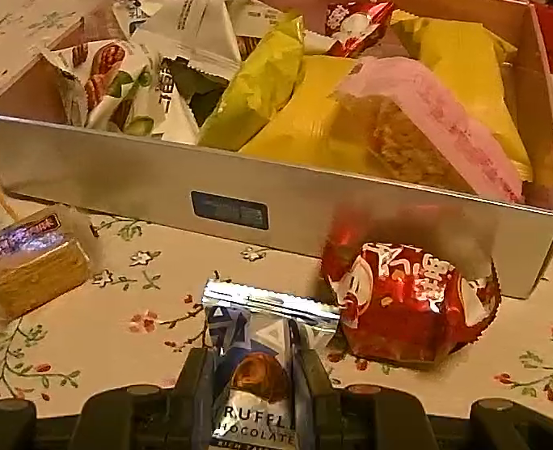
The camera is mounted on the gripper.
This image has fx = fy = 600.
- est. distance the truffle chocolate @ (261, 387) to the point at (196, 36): 203 mm
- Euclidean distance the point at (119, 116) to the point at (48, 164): 39 mm
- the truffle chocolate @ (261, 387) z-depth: 131 mm
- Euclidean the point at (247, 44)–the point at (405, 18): 104 mm
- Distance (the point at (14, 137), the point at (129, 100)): 55 mm
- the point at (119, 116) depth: 266 mm
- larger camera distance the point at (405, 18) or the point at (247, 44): the point at (405, 18)
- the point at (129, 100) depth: 266 mm
